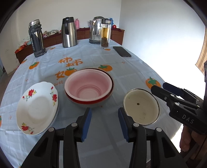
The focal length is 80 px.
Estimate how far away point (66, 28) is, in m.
0.366
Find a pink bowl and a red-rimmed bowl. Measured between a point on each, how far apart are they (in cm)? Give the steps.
Pink bowl: pixel (89, 86), depth ≈ 23.5 cm
Red-rimmed bowl: pixel (90, 101), depth ≈ 15.1 cm
Gap across the image ≈ 3.7 cm
Depth gap = 23.5 - 15.1 = 8.4 cm
Distance = sqrt(gap across the image^2 + depth gap^2) = sqrt(3.7^2 + 8.4^2) = 9.2 cm
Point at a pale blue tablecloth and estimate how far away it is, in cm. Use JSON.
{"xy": [90, 57], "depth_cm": 40.3}
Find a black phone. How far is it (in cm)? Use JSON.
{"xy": [122, 51], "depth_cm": 47.5}
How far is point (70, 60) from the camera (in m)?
0.376
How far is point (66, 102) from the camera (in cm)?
21.4
